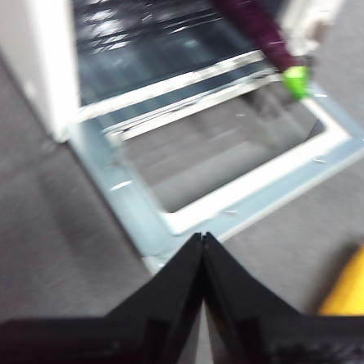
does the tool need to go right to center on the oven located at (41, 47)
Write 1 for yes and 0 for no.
0

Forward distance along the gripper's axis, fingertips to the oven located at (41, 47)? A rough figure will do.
Around 7 inches

